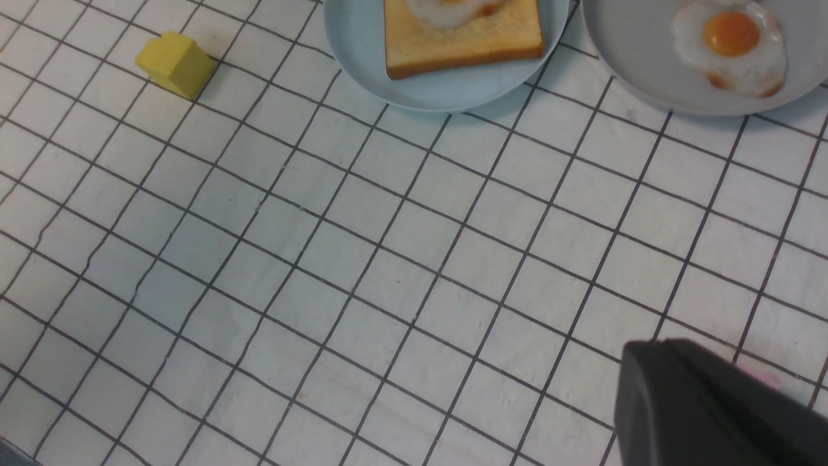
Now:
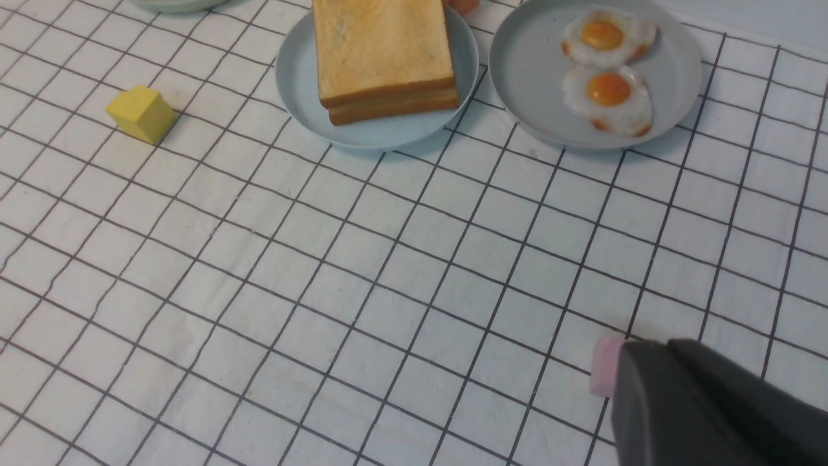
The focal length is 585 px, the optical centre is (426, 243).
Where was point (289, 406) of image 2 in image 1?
[343, 412]
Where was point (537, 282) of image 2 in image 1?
[631, 281]
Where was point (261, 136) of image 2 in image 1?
[309, 92]
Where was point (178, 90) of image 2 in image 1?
[215, 33]
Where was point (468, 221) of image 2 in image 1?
[549, 202]
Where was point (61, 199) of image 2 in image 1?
[94, 163]
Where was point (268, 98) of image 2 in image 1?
[316, 43]
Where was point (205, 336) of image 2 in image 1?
[252, 328]
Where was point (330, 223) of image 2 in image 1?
[387, 200]
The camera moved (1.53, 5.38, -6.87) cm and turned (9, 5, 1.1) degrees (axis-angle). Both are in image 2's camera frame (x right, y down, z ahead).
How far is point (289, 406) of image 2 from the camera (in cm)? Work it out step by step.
Same point in image 1: (343, 412)
Lens distortion: small
Without the rotation = (343, 412) rotated by (-9, -5, -1.1) degrees = (288, 523)
Disparity in y = 523 - 406 = 117 px
Pixels from centre = 523 - 243 = 280 px
Depth = (focal length * move down - pixels from centre * move ahead) / disparity = (585 * 5.38 - 280 * (-6.87)) / 117 = (3147.3 - (-1923.6)) / 117 = 5070.9 / 117 = 43.3 cm
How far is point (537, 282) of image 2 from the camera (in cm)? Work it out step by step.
Same point in image 1: (631, 281)
Lens distortion: small
Without the rotation = (631, 281) rotated by (-9, -5, -1.1) degrees = (581, 369)
Disparity in y = 369 - 282 = 87 px
Pixels from centre = 369 - 243 = 126 px
Depth = (focal length * move down - pixels from centre * move ahead) / disparity = (585 * 5.38 - 126 * (-6.87)) / 87 = (3147.3 - (-865.62)) / 87 = 4012.92 / 87 = 46.1 cm
